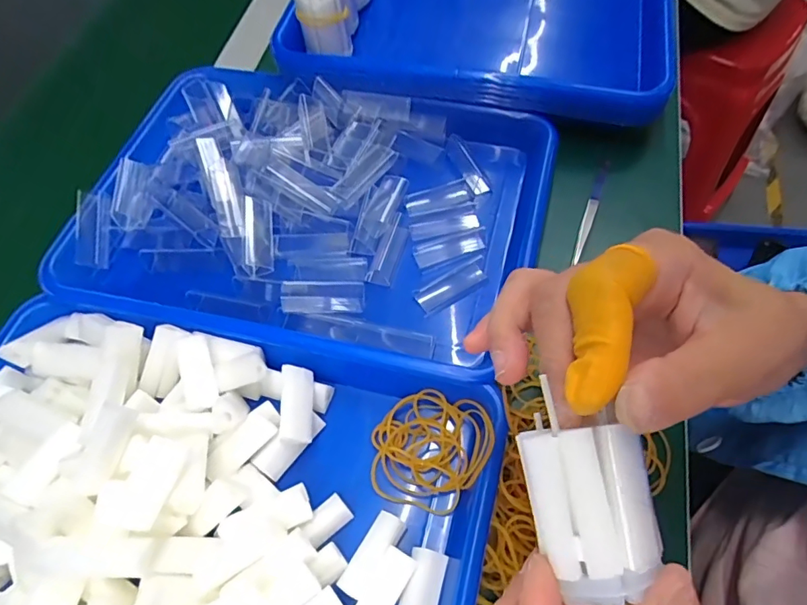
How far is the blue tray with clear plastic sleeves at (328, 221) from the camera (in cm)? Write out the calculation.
Opposite edges: (99, 181), (537, 258)
Real size: about 34.3 cm
Apparent size = sqrt((537 - 99)^2 + (258 - 181)^2) = 445 px
Focal length: about 490 px
Distance = focal length * real size / apparent size = 490 * 34.3 / 445 = 37.8 cm
